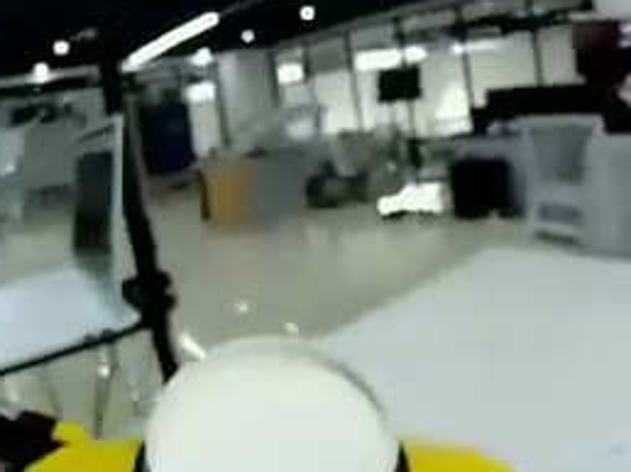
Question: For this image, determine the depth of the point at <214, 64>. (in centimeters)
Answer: around 586.9 cm

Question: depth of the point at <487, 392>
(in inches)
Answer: around 24.1 in

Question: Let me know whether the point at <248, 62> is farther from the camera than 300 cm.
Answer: yes

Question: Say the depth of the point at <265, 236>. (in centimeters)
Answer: around 532.0 cm

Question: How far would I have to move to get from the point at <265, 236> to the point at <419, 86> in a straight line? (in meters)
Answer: around 2.144 m

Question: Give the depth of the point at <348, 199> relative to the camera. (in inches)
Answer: around 234.4 in

